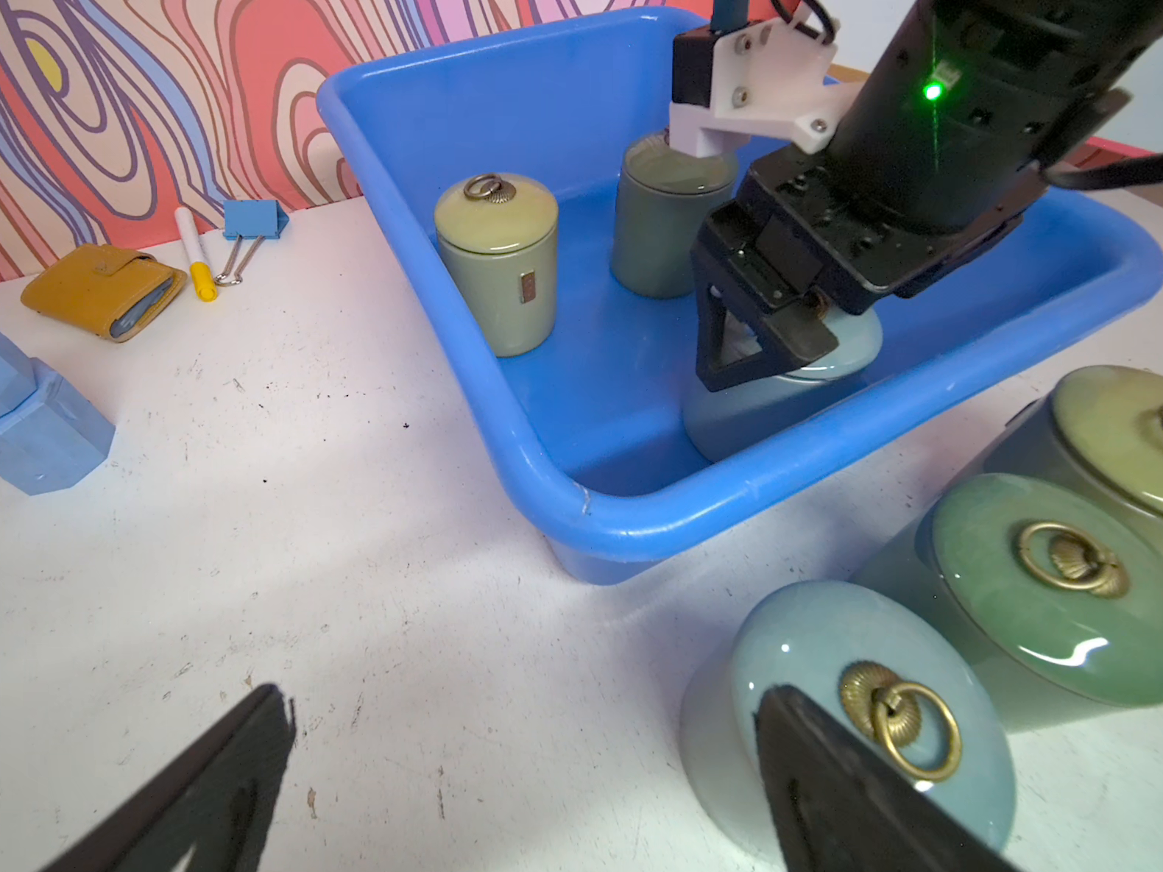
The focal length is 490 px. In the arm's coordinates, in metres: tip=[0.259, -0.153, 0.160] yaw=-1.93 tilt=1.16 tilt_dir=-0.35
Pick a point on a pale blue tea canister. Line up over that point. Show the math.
Pale blue tea canister: pixel (753, 413)
Where the gripper would land: (531, 799)
Offset right in the picture ~ 0.114 m
Offset up in the picture ~ 0.141 m
Picture right, in the arm's axes = (cos(yaw), sin(yaw)) = (cos(-1.93), sin(-1.93)) = (-0.352, -0.936)
Picture up, in the arm's axes = (-sin(yaw), cos(yaw)) = (0.936, -0.352)
Move = offset right * picture right + offset up * picture up = 0.114 * (-0.352, -0.936) + 0.141 * (0.936, -0.352) = (0.092, -0.156) m
Target = tip + move = (0.259, -0.153) + (0.092, -0.156) = (0.351, -0.309) m
Length of the move = sqrt(0.092**2 + (-0.156)**2) = 0.181 m
Lined up before moving (within 0.02 m)? 0.181 >= 0.02, so no
